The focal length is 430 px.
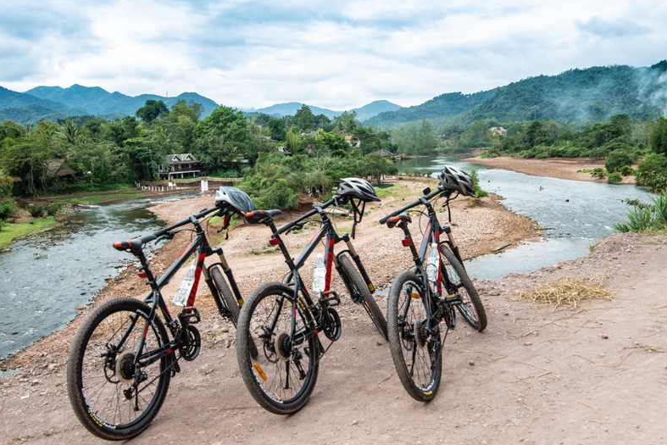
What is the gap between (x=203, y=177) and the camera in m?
58.2

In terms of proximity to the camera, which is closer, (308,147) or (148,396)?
(148,396)

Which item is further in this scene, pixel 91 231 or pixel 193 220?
pixel 91 231

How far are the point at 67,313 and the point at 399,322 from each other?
42.5 ft

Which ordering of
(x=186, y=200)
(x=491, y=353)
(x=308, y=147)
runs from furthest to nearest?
(x=308, y=147) > (x=186, y=200) > (x=491, y=353)

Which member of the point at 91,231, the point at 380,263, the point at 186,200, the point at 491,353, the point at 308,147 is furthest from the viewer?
the point at 308,147

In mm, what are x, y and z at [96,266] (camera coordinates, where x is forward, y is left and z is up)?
(18354, 10199, -1895)

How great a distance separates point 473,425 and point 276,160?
119 feet

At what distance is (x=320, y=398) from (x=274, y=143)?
209 ft

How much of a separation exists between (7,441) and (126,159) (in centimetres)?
5603

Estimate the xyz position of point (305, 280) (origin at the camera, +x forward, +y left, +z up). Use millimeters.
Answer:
(12046, 793, -1655)

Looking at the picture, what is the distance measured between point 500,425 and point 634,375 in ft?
4.40

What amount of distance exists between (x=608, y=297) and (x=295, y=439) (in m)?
4.28

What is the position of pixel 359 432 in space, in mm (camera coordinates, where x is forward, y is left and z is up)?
(2794, -173, -1386)

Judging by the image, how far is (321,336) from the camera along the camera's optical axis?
464 centimetres

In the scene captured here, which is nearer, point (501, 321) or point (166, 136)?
point (501, 321)

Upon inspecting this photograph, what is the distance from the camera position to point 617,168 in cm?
4640

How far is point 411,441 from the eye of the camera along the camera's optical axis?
2660 millimetres

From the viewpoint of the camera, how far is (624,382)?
318 centimetres

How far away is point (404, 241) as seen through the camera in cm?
360

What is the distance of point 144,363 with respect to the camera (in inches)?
114

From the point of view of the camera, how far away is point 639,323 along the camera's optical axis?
428 cm

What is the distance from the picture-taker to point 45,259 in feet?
65.4
